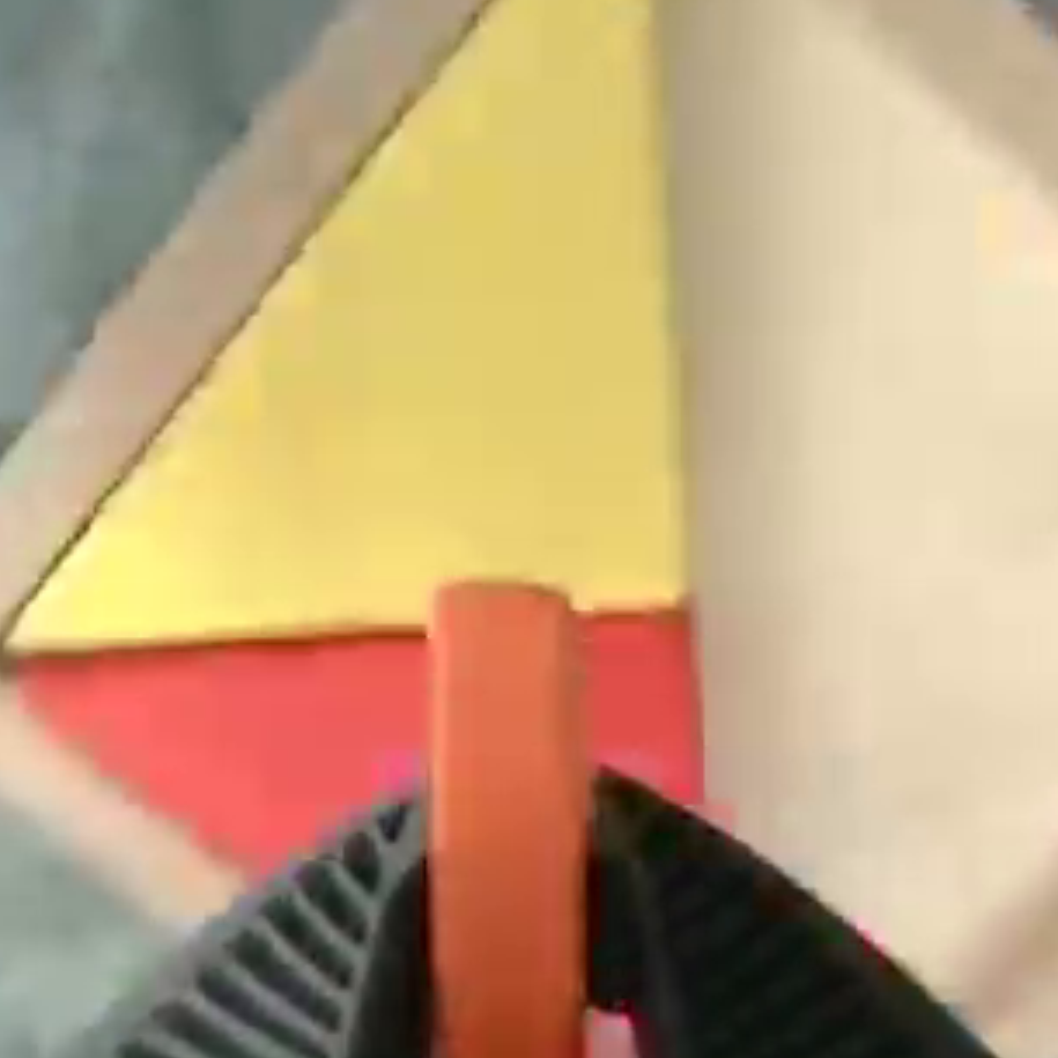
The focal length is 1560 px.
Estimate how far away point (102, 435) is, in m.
0.15
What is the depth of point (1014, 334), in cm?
15.0
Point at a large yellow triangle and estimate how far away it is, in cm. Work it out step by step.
Pixel: (445, 404)
Edges: (312, 233), (683, 519)
Apparent size = sqrt((683 - 312)^2 + (519 - 233)^2) = 468 px
True size: about 4.4 cm
Depth = focal length * true size / apparent size = 1560 * 4.4 / 468 = 14.7 cm
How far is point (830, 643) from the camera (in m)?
0.16
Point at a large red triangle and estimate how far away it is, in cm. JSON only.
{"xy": [258, 744], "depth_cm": 15.9}
